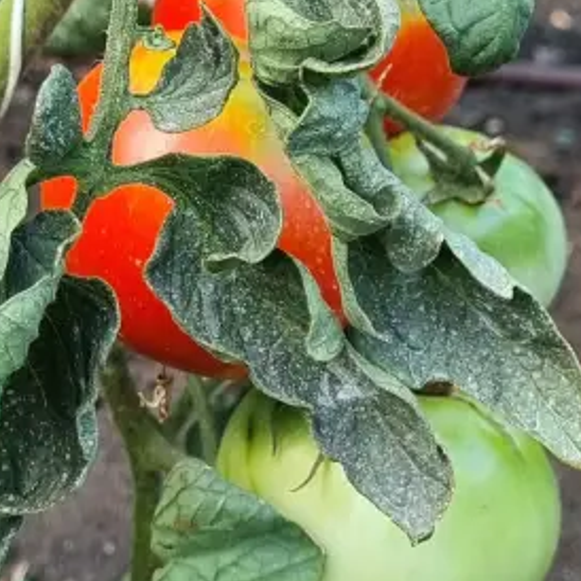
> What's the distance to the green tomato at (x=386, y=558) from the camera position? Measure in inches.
Roughly 22.6 inches
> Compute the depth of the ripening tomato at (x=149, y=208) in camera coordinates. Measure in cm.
Roughly 54.1 centimetres
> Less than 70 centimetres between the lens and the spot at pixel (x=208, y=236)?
Yes
